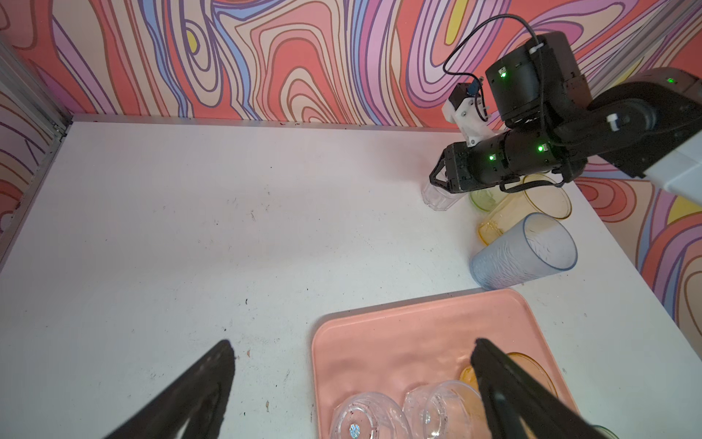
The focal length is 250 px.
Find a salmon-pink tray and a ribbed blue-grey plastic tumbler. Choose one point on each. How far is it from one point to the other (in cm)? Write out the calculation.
Salmon-pink tray: at (388, 351), depth: about 36.0 cm
Ribbed blue-grey plastic tumbler: at (523, 259), depth: about 34.9 cm
Offset across the image: about 22.7 cm
Depth offset = 36.0 - 34.9 = 1.1 cm
Straight-line distance = sqrt(offset across the image^2 + depth offset^2) = sqrt(22.7^2 + 1.1^2) = 22.7 cm
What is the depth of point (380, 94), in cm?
57.0
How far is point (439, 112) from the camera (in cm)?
64.4
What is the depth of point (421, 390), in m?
0.340
